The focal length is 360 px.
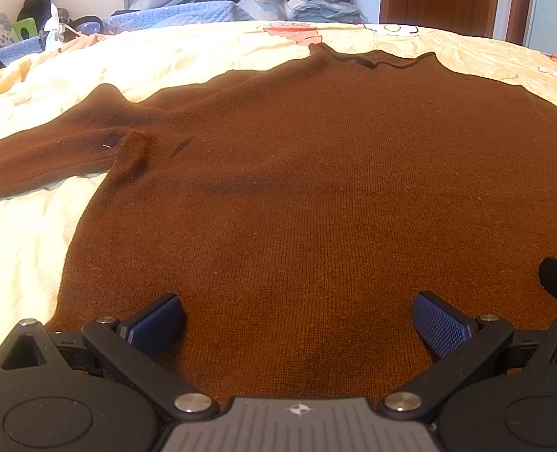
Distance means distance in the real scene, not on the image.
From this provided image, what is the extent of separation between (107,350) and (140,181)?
0.149 m

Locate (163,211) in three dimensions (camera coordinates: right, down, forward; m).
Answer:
(-0.063, -0.008, 0.190)

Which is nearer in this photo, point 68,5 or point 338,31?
point 338,31

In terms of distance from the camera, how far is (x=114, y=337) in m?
0.085

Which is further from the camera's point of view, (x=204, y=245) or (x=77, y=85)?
(x=77, y=85)

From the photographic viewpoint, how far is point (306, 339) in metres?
0.134

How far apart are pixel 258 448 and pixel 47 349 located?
6.0 cm

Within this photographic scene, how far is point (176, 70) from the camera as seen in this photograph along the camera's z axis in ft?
1.243

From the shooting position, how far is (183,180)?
0.210 m

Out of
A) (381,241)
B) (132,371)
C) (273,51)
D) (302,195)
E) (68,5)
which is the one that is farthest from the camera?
(68,5)

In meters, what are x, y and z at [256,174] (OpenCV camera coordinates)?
(-0.013, -0.030, 0.211)

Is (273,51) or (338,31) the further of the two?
(338,31)

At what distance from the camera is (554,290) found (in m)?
0.133

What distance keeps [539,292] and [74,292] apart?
0.224 metres

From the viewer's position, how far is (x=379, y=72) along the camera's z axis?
36.0 cm

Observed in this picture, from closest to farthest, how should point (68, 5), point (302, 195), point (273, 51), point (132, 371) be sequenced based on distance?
point (132, 371)
point (302, 195)
point (273, 51)
point (68, 5)

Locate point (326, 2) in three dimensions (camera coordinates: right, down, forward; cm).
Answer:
(25.5, -126.9, 173.0)

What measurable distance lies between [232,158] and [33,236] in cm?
13.9

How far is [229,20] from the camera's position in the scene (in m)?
0.815

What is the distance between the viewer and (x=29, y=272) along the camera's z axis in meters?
0.163

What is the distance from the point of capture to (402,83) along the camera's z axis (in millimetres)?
336

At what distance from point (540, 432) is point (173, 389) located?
72mm

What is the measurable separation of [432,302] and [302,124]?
180 mm
